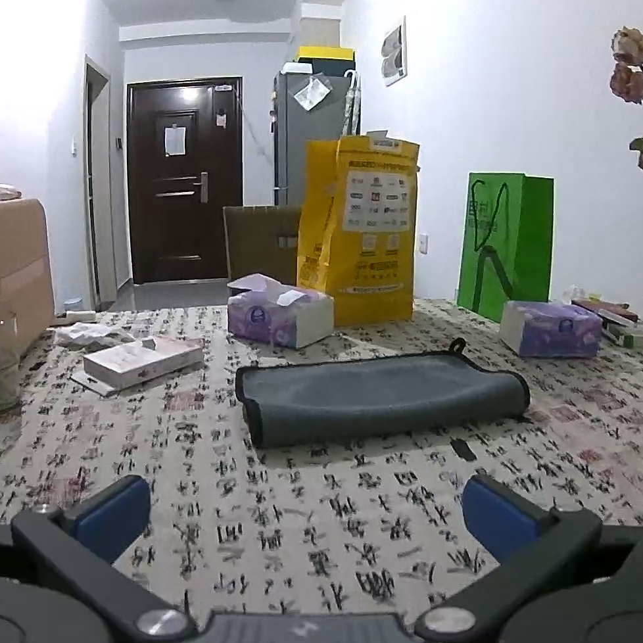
When the yellow bag at [359, 206] is moved to the green bag at [505, 263], does it go right or left in the photo?
[A] left [B] right

B

is the yellow bag at [359, 206] more than 80mm across
[A] Yes [B] No

A

To get the yellow bag at [359, 206] over to the dark grey towel at [319, 402], would it have to move closer to the camera or farther from the camera?
[A] closer [B] farther

A

With the camera as the reference point, is the green bag at [505, 263] farther or closer than the dark grey towel at [319, 402]?
[A] farther [B] closer

A

Moving the dark grey towel at [319, 402] toward the green bag at [505, 263]: is that a move to the left or to the right in this view?
[A] right [B] left

A

